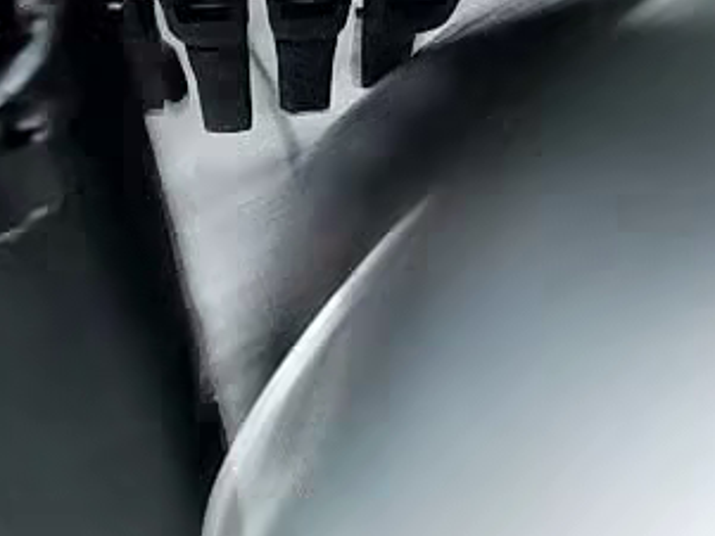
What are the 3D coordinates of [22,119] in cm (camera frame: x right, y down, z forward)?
(-2.6, -1.2, 5.2)

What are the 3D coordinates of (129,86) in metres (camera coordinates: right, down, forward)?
(-0.022, -0.017, 0.065)

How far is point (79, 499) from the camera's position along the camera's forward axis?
0.078 meters

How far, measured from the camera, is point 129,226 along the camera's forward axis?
0.217 ft

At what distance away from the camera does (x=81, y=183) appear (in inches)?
2.33

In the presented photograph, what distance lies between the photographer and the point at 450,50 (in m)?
0.191

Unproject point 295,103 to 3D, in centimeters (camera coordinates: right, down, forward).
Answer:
(-1.3, -3.6, 15.1)

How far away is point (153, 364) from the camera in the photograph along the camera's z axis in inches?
2.94

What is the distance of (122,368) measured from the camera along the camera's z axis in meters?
0.071

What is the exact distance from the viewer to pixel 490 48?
191 millimetres

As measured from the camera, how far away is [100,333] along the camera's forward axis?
0.067 m

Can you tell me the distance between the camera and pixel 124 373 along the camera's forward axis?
7.2 centimetres
